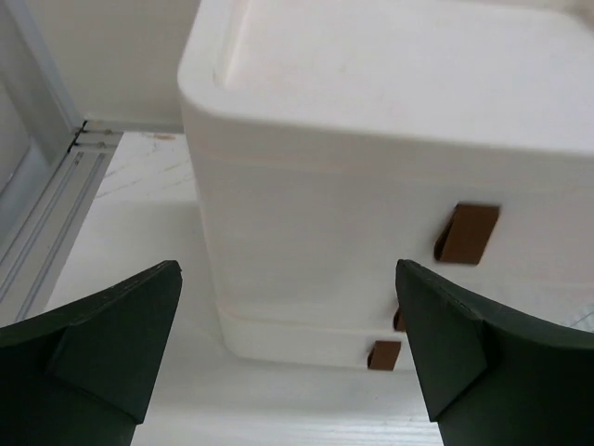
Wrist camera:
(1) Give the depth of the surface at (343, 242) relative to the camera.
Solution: Approximately 188 mm
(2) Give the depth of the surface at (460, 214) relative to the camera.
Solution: Approximately 165 mm
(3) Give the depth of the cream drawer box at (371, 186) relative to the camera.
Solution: Approximately 158 mm
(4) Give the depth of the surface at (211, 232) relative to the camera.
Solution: Approximately 192 mm
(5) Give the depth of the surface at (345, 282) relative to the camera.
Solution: Approximately 217 mm
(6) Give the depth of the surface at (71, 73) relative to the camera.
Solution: Approximately 480 mm
